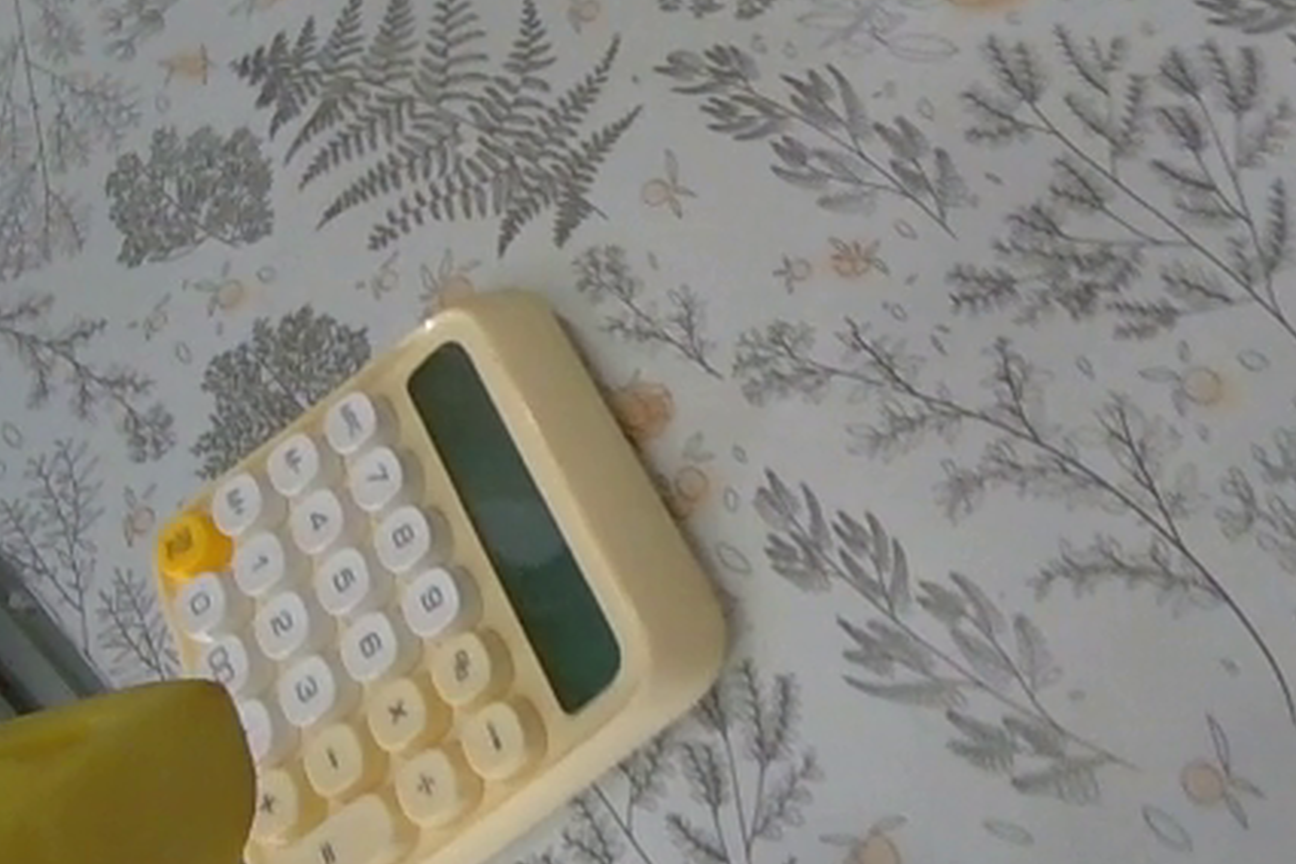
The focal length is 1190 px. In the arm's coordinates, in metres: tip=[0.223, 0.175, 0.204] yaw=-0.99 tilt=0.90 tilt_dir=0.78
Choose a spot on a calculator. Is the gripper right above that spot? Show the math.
Calculator: at (445, 600)
Going straight down, the gripper lands at: (1044, 790)
Error right in the image ≈ -0.137 m
Error up in the image ≈ 0.044 m
Image right, in the arm's axes = (cos(yaw), sin(yaw)) = (cos(-0.99), sin(-0.99)) = (0.549, -0.836)
Image up, in the arm's axes = (-sin(yaw), cos(yaw)) = (0.836, 0.549)
Move = error right · image right + error up · image up = -0.137 · (0.549, -0.836) + 0.044 · (0.836, 0.549) = (-0.038, 0.139) m
Goal = tip + move = (0.223, 0.175) + (-0.038, 0.139) = (0.185, 0.314) m
Distance to move = √((-0.038)² + 0.139²) = 0.144 m
Lined up (within 0.02 m)? 0.144 ≥ 0.02, so no
